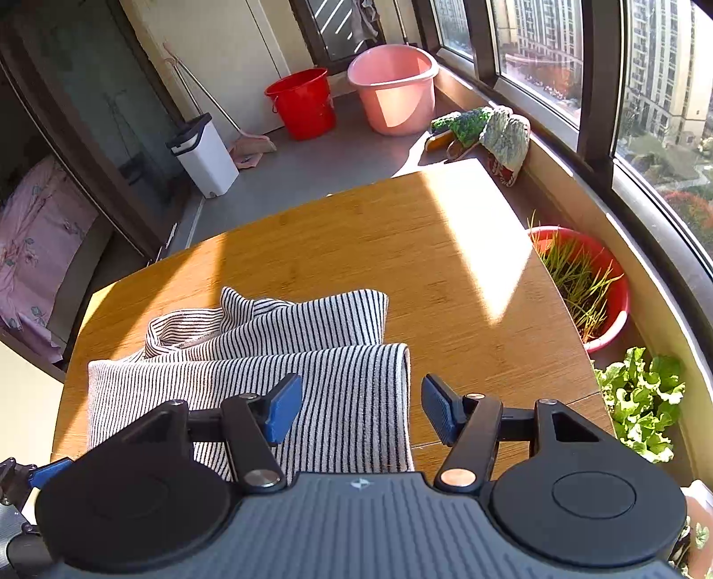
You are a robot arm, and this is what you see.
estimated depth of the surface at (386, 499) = 51 mm
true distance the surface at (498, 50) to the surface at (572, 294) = 999 mm
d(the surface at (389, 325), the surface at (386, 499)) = 186 mm
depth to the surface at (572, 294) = 639 mm
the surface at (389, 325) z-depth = 236 mm
